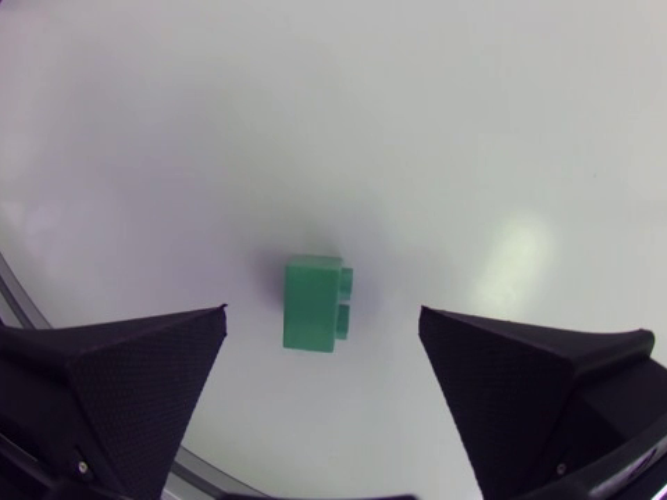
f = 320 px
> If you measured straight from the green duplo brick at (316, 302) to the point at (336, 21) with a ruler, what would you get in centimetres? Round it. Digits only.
13
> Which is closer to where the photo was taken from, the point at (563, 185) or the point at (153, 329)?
point at (153, 329)
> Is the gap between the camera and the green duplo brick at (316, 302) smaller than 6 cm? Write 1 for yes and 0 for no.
0
